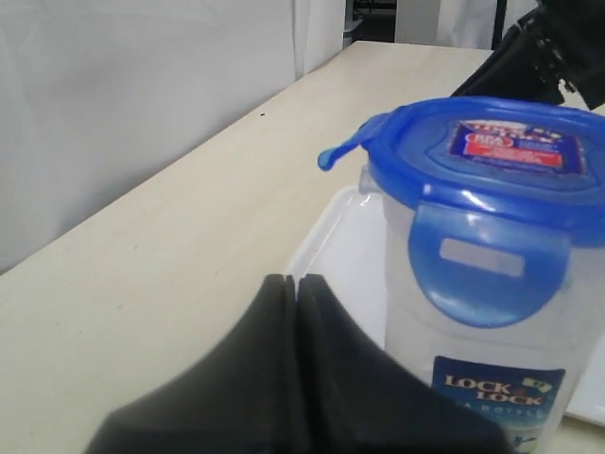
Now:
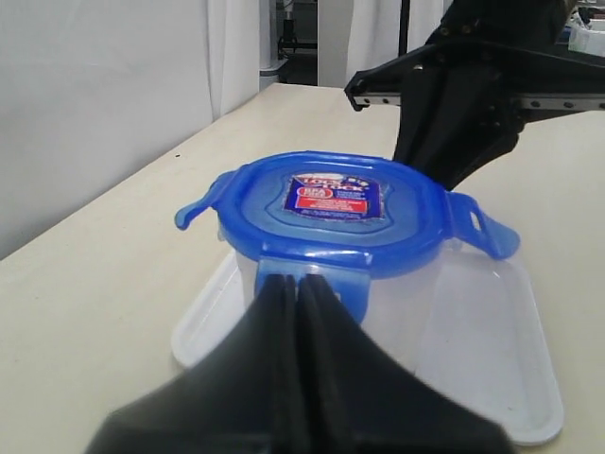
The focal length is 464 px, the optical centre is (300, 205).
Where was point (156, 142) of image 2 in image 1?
[241, 100]
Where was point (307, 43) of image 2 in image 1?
[384, 3]
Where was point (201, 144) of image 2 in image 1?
[285, 103]
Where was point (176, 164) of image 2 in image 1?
[261, 122]
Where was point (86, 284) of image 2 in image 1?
[180, 239]
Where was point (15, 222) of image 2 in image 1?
[111, 176]
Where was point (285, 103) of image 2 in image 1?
[371, 61]
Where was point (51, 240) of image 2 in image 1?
[144, 195]
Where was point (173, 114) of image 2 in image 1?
[258, 72]
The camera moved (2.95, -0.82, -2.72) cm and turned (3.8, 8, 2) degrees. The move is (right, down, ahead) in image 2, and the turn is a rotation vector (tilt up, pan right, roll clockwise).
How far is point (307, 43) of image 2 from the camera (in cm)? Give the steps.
Same point in image 1: (384, 3)
Lens distortion: small
With the camera's turn undone = (384, 3) rotated by (-3.8, -8, -2) degrees = (311, 40)
Parallax in x = 311 − 307 = 4 px, too small to triangulate
Depth ≈ 360.8 cm
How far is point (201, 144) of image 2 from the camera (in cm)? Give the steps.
Same point in image 1: (285, 103)
Lens distortion: small
With the camera's turn undone = (285, 103) rotated by (-3.8, -8, -2) degrees = (217, 135)
Parallax in x = 217 − 201 = 16 px
Pixels from centre = 217 − 300 = -83 px
Depth = (focal length × move right − pixels from centre × move ahead) / parallax = (464 × 2.95 − (-83) × (-2.72)) / 16 = (1368.8 − 225.76) / 16 = 1143.04 / 16 = 71.4 cm
